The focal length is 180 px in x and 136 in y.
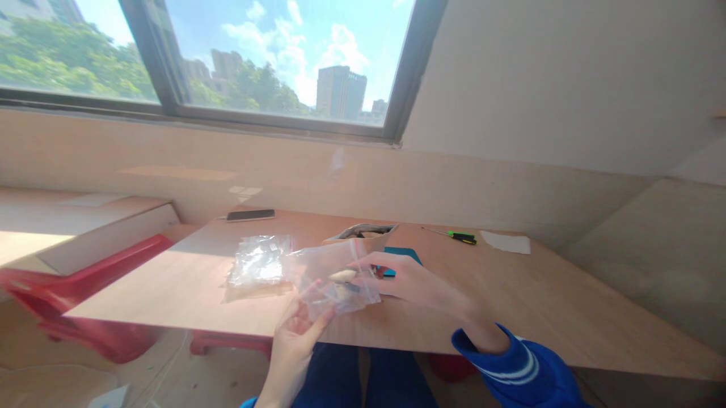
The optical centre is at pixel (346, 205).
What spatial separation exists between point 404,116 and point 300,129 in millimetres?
327

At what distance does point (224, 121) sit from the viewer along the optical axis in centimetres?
58.1

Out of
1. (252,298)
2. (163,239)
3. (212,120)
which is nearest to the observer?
(252,298)

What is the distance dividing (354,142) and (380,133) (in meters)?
0.092

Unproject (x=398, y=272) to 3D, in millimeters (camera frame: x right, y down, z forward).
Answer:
(65, 111, 226)

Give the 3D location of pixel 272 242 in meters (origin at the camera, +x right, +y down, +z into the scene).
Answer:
(-0.202, 0.134, 0.493)

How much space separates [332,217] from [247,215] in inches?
12.61

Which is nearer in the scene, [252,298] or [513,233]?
[252,298]

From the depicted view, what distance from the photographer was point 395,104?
1.748 feet

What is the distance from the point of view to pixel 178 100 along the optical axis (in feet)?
1.845

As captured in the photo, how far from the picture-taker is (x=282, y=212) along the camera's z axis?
731 millimetres

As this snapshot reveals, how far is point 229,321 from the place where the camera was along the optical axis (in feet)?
1.080

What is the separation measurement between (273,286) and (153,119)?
0.799m

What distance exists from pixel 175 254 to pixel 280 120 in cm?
58.0

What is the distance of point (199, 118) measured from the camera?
0.578m

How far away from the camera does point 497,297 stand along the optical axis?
43.3 cm

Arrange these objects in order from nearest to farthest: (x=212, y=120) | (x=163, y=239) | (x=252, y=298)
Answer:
(x=252, y=298) < (x=212, y=120) < (x=163, y=239)

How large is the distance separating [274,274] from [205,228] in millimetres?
367

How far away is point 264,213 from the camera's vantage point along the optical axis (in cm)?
70.1

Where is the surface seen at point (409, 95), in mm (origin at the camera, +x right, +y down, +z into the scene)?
(178, -416, 513)

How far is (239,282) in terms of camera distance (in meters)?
0.387

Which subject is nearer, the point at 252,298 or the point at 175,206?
the point at 252,298

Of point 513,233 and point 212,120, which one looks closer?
point 212,120
